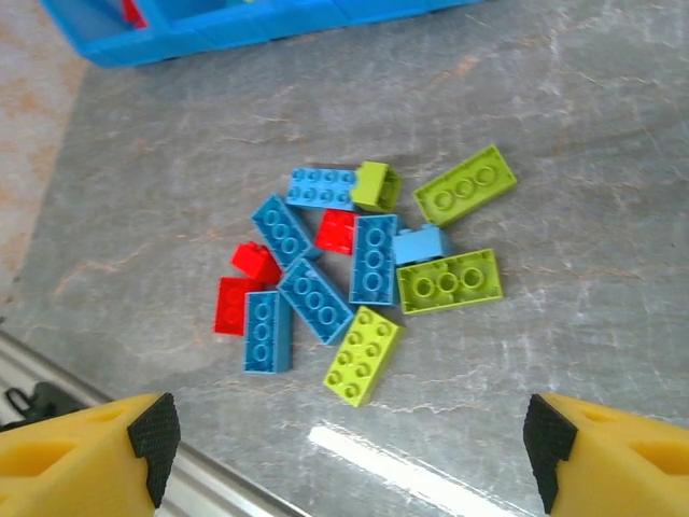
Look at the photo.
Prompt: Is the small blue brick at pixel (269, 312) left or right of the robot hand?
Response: Left

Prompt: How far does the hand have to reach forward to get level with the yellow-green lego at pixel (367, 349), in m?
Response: Roughly 0.164 metres

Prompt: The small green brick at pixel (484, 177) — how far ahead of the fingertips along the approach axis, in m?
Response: Roughly 0.214 metres

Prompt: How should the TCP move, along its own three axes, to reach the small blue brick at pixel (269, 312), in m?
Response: 0.063 metres to the left / 0.115 metres down / 0.212 metres forward

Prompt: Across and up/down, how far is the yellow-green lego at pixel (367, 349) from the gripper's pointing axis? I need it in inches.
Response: 0.5 inches to the right / 4.5 inches down

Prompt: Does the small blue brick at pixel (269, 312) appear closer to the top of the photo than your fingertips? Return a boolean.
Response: True

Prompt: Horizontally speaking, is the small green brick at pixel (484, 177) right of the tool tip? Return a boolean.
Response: True

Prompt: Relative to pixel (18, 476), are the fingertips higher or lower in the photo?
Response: Higher

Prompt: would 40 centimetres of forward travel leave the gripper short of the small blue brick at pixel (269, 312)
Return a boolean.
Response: False

